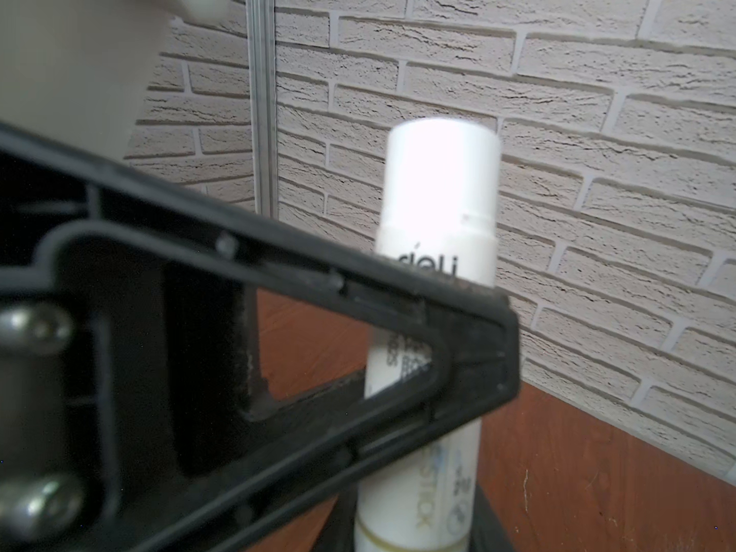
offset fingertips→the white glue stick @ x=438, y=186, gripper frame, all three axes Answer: Right: 0.6 centimeters; up: 7.7 centimeters; forward: 0.2 centimeters
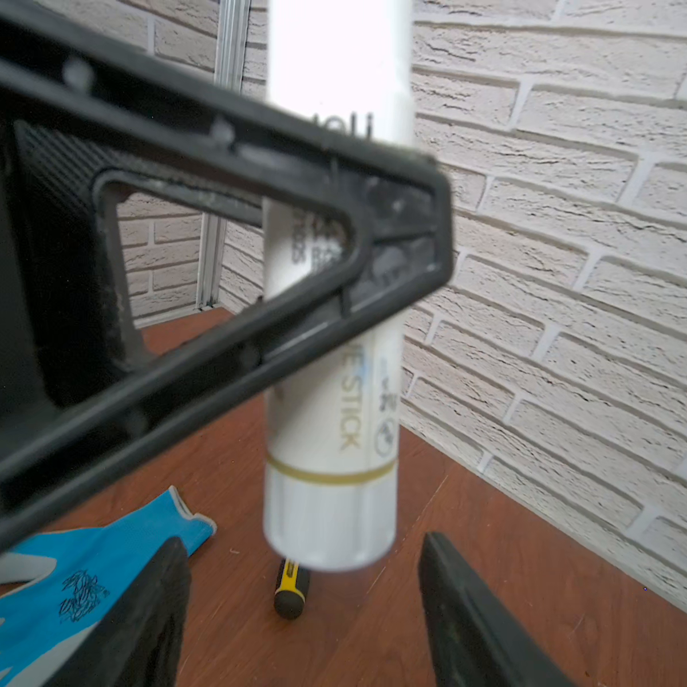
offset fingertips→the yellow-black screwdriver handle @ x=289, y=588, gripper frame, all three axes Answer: Left: 0.8 centimeters; down: 23.7 centimeters; forward: 13.9 centimeters
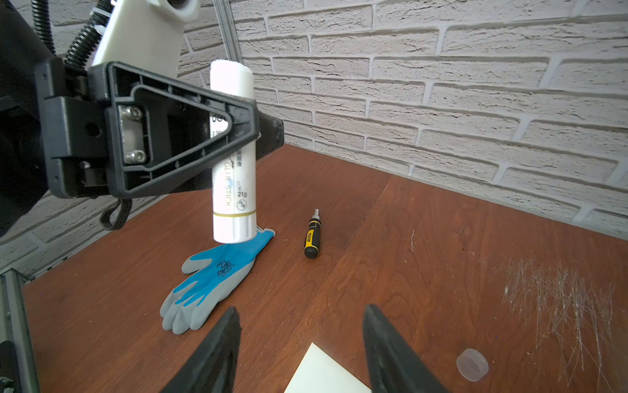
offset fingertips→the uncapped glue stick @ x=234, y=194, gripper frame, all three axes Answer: Left: 3.5 centimeters; up: 3.2 centimeters; forward: 4.6 centimeters
